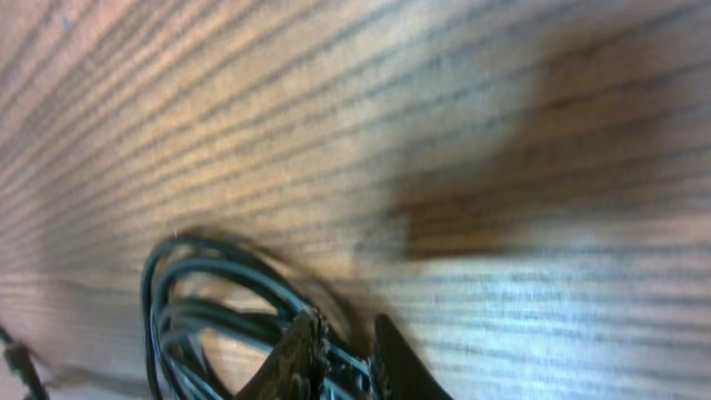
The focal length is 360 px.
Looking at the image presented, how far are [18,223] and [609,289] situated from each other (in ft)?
0.920

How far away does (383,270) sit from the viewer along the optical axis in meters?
0.113

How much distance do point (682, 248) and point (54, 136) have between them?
0.739ft

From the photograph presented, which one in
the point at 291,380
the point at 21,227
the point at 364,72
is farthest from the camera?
the point at 21,227

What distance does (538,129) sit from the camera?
82 mm

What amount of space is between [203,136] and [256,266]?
0.163 feet

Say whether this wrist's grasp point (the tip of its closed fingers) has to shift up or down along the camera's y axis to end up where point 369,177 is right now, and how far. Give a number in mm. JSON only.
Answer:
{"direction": "up", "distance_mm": 41}

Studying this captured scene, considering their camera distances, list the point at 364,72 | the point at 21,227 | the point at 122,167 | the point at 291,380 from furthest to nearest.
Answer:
the point at 21,227 → the point at 122,167 → the point at 364,72 → the point at 291,380

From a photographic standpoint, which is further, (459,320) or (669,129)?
(459,320)

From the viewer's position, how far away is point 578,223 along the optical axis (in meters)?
0.086

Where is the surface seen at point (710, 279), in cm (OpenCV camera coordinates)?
(7.9, 1.8, 7.9)

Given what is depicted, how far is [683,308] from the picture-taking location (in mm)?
83

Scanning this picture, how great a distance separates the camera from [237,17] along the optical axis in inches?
4.05

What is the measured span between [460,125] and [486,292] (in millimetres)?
48

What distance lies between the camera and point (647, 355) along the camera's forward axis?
90mm

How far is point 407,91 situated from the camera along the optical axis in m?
0.091

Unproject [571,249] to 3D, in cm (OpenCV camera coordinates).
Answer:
(5.4, 1.3, 8.8)

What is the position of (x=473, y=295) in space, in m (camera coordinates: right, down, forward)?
(0.035, 0.028, 0.104)

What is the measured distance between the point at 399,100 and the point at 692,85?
0.192 ft

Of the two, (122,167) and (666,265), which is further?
(122,167)

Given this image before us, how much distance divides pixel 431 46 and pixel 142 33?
97 mm

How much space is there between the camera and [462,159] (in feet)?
0.300

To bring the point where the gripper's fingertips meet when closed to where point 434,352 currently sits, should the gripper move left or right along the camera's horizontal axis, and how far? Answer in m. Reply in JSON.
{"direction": "right", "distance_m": 0.027}

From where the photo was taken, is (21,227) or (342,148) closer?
(342,148)

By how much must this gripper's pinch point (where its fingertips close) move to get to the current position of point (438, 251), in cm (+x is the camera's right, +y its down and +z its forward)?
(2.5, -2.0, 0.9)

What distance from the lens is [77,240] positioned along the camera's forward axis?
184mm

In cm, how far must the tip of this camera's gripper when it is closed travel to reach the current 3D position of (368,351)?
3.9
